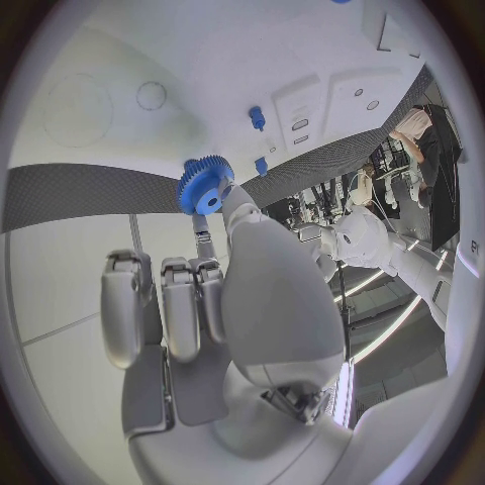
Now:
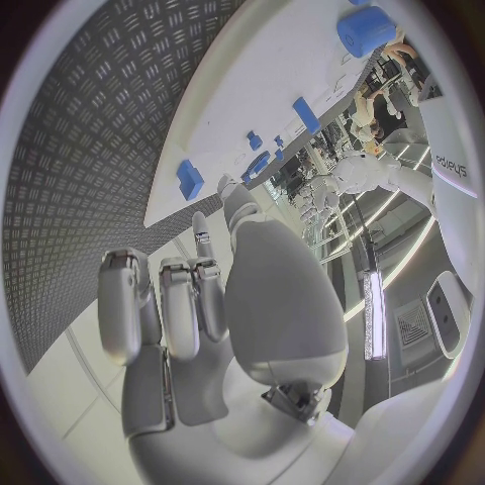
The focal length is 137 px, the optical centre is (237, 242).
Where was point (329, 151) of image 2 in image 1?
[325, 210]
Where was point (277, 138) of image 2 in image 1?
[254, 110]
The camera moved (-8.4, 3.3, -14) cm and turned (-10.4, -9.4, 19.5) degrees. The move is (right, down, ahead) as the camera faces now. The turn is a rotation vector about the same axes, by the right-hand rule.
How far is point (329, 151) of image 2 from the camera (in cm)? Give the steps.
Match in image 1: (325, 210)
Lens distortion: too large to triangulate
Estimated depth: about 67.5 cm
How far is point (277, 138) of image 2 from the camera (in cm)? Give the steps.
Match in image 1: (254, 110)
Lens distortion: too large to triangulate
Estimated depth: about 23.3 cm
